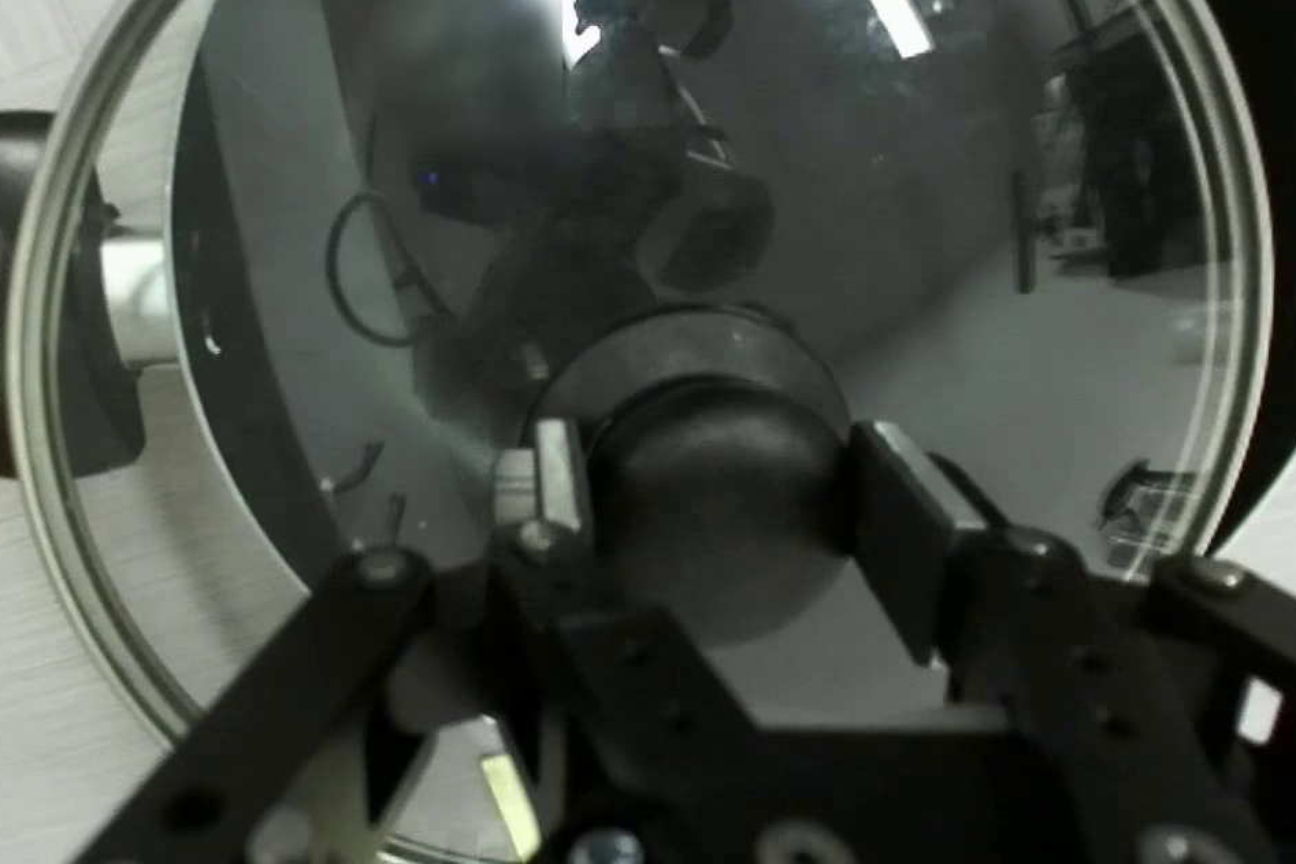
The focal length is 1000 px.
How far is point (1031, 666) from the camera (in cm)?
9.7
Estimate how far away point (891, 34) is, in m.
0.196
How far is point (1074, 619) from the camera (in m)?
0.106
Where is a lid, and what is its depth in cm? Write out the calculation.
Location: (578, 143)
Edge pixels: (11, 341), (1251, 136)
Apparent size = √((1251 - 11)² + (341 - 136)²) = 1257 px
Physical size ≈ 25.0 cm
Distance = focal length × physical size / apparent size = 1000 × 25.0 / 1257 = 19.9 cm
